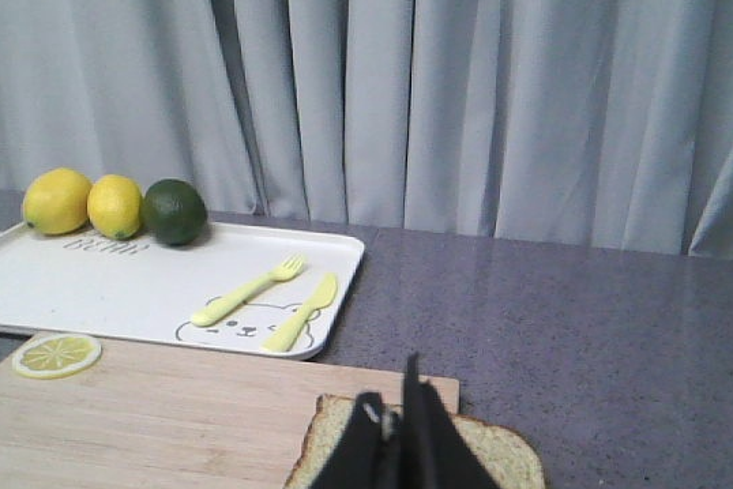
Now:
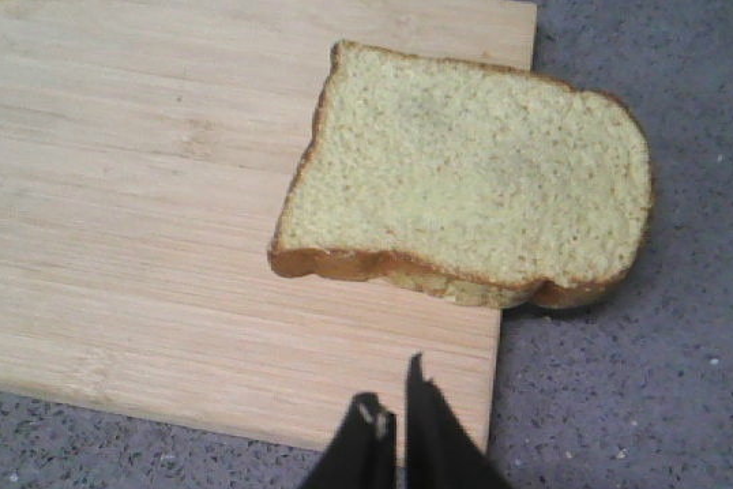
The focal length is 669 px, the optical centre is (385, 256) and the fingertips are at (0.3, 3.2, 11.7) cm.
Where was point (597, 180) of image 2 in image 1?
[507, 481]
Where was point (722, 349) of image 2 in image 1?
out of view
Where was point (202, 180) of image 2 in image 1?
[216, 488]
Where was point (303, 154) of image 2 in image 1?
[295, 464]
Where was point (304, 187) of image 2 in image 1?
[296, 483]
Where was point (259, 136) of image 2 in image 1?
[260, 459]
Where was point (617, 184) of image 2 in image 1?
[522, 484]
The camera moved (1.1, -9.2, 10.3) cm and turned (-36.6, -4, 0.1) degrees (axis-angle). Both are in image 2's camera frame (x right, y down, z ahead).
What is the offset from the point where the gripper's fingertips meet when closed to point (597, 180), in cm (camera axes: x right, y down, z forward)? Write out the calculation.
In image 1: (507, 481)
Lens distortion: small
With the camera's turn undone = (507, 481) rotated by (36.6, 4, -0.1) degrees = (557, 38)
Disparity in y = 38 - 180 = -142 px
Pixels from centre = 38 - 256 = -218 px
Depth = (focal length * move down - pixels from centre * move ahead) / disparity = (669 * (-9.2) - (-218) * 10.3) / (-142) = (-6154.8 - (-2245.4)) / (-142) = -3909.4 / (-142) = 27.5 cm
Right of the camera = (x - centre x) * depth / focal length = (597 - 385) * 27.5 / 669 = 8.7 cm
Down from the camera = (y - centre y) * depth / focal length = (180 - 256) * 27.5 / 669 = -3.1 cm
Offset = (right, down, depth) - fingertips = (8.7, -3.1, 27.5) - (0.3, 3.2, 11.7) = (8.4, -6.3, 15.8) cm
Would the fingertips close on that exact spot? no
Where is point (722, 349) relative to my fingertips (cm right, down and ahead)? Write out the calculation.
In image 1: out of view, so can't triangulate
Depth by eye ~ 26.8 cm
Right of the camera = (x - centre x) * depth / focal length = (722 - 385) * 26.8 / 669 = 13.5 cm
Down from the camera = (y - centre y) * depth / focal length = (349 - 256) * 26.8 / 669 = 3.7 cm
Offset = (right, down, depth) - fingertips = (13.5, 3.7, 26.8) - (0.3, 3.2, 11.7) = (13.2, 0.5, 15.1) cm
Would the fingertips close on that exact spot? no
